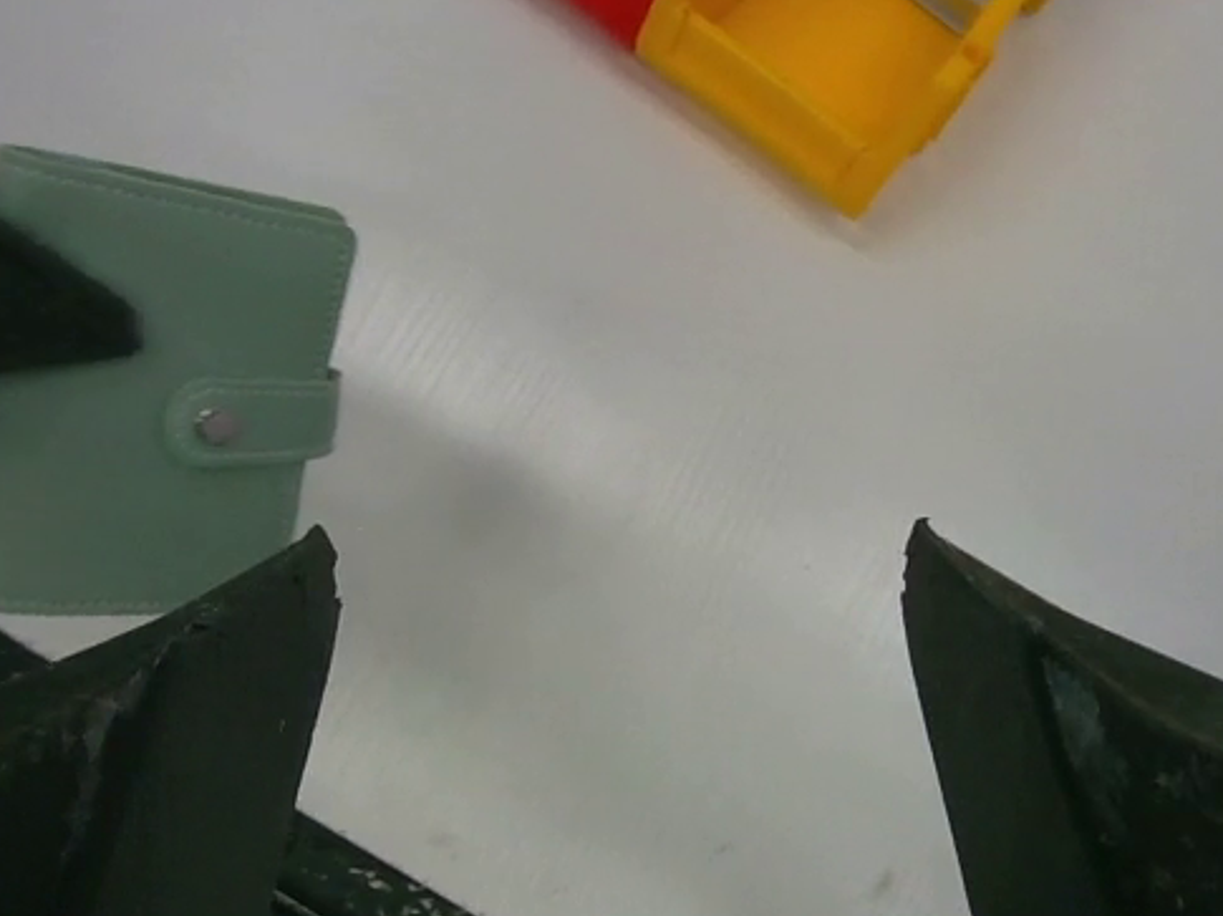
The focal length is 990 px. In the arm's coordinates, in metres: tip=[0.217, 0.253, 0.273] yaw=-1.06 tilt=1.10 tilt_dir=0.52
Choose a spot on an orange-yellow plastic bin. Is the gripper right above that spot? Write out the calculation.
Orange-yellow plastic bin: at (770, 23)
Going straight down, the gripper lands at: (662, 630)
Error right in the picture ~ 0.053 m
Error up in the picture ~ 0.267 m
Picture right, in the arm's axes = (cos(yaw), sin(yaw)) = (cos(-1.06), sin(-1.06)) = (0.489, -0.872)
Picture up, in the arm's axes = (-sin(yaw), cos(yaw)) = (0.872, 0.489)
Move = error right * picture right + error up * picture up = 0.053 * (0.489, -0.872) + 0.267 * (0.872, 0.489) = (0.259, 0.084) m
Goal = tip + move = (0.217, 0.253) + (0.259, 0.084) = (0.476, 0.337) m
Distance to move = sqrt(0.259**2 + 0.084**2) = 0.272 m
Lined up (within 0.02 m)? 0.272 >= 0.02, so no
